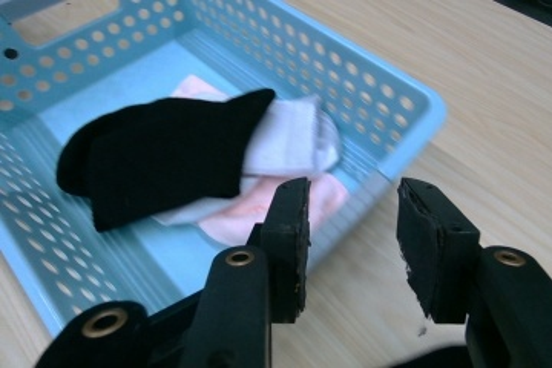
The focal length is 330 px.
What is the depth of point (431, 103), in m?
0.188
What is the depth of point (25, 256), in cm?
14.3
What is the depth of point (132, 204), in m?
0.220
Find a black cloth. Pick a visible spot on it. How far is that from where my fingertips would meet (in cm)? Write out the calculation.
Where the fingertips would meet: pixel (350, 203), depth ≈ 11.2 cm
Black cloth: pixel (152, 157), depth ≈ 23.0 cm
Ahead = object depth - fingertip depth = 23.0 - 11.2 = 11.8 cm
Right of the fingertips ≈ -12.8 cm
Down from the fingertips ≈ -2.5 cm
Distance = √(ahead² + right² + down²) = √(11.8² + (-12.8)² + (-2.5)²) = 17.6 cm
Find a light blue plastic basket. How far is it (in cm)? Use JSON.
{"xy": [247, 43], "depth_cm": 29.6}
